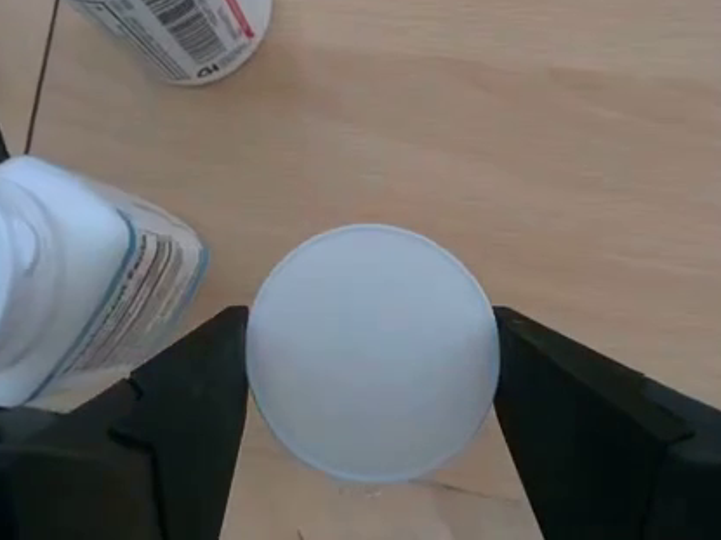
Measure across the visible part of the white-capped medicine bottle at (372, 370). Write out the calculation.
Physical span: about 4.3 cm
Endpoints: (372, 224), (372, 481)
Span in pixels = 481 - 224 = 257 px
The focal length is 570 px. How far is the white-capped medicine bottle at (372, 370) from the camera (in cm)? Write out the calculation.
Depth = focal length * physical span / span in pixels = 570 * 4.3 / 257 = 9.5 cm
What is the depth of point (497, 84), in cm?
16.7
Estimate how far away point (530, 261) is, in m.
0.16
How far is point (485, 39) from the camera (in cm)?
16.9
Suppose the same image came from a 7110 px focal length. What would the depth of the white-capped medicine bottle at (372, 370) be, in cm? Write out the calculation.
Depth = focal length * physical span / span in pixels = 7110 * 4.3 / 257 = 119.0 cm
